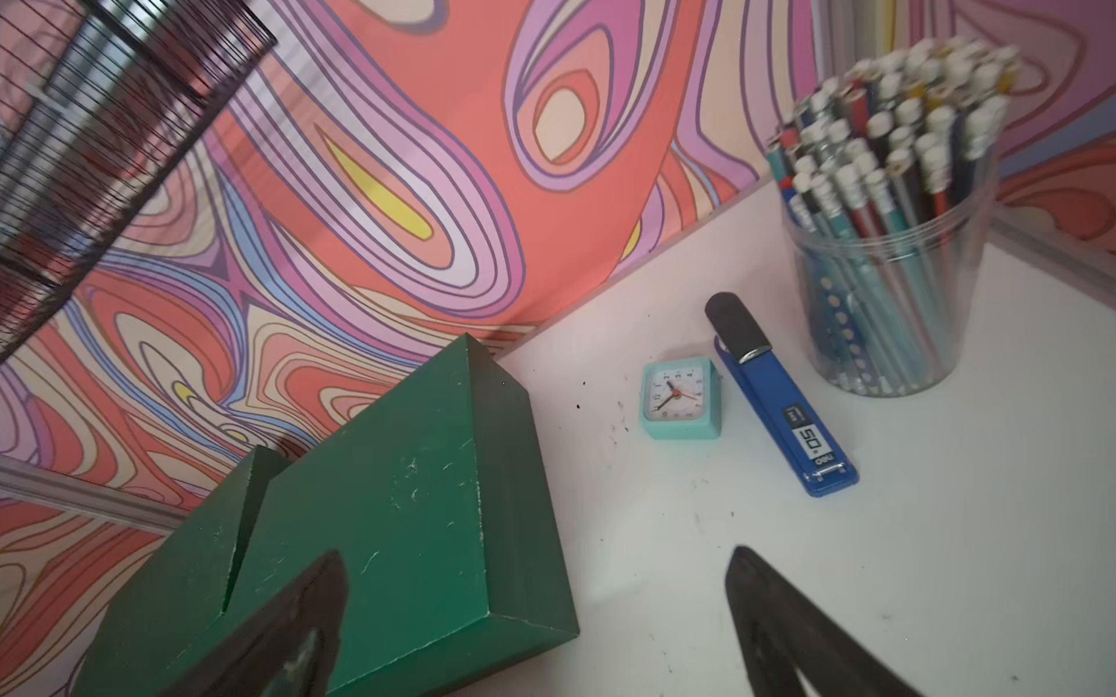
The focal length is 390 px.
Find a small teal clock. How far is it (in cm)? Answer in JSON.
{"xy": [680, 400], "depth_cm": 33.7}
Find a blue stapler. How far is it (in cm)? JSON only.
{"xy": [823, 468], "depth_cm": 25.4}
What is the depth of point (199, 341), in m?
0.521
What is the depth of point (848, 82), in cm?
18.7
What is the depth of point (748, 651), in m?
0.086
